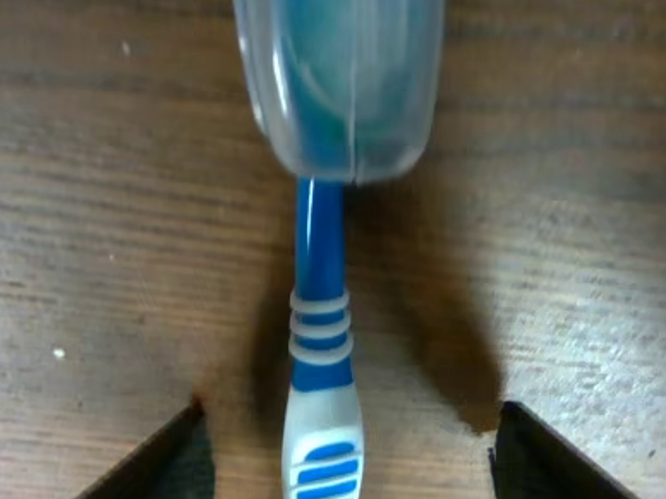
depth at the surface at x=363, y=163 = 6.3 cm
estimated depth of the surface at x=138, y=335 = 9.0 cm
the surface at x=613, y=318 depth (from camera) = 9.0 cm
farther one between the surface at x=83, y=158 and the surface at x=36, y=492 = the surface at x=36, y=492
shallower of the surface at x=570, y=489 and the surface at x=428, y=494 = the surface at x=570, y=489
true distance the surface at x=613, y=318 to the surface at x=138, y=335 = 7.7 cm
the surface at x=36, y=492 to the surface at x=363, y=163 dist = 9.1 cm
true distance the surface at x=428, y=494 to the surface at x=570, y=489 = 5.0 cm
